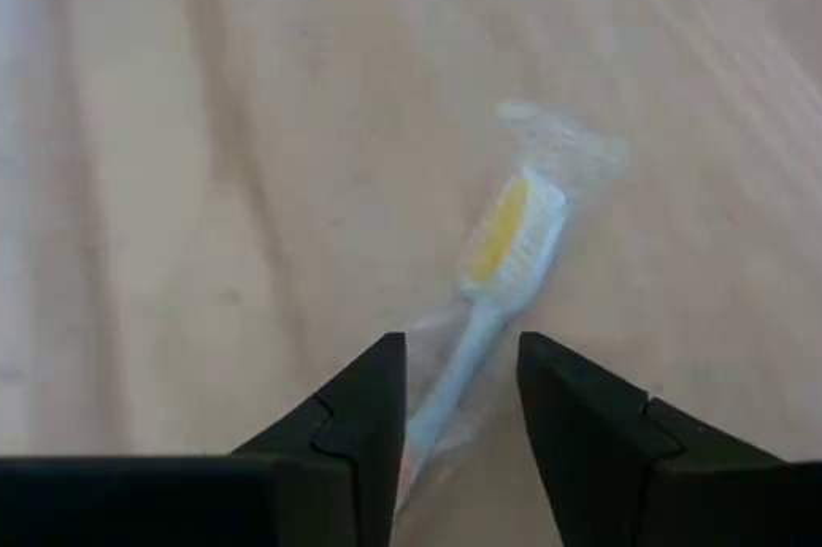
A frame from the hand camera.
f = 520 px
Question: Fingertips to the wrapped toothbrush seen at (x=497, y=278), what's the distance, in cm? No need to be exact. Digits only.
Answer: 2

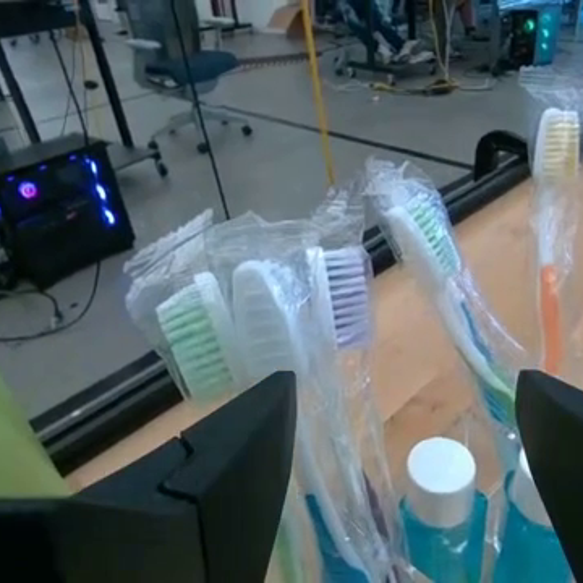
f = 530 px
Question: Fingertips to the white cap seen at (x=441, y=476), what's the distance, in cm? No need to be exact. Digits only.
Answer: 7

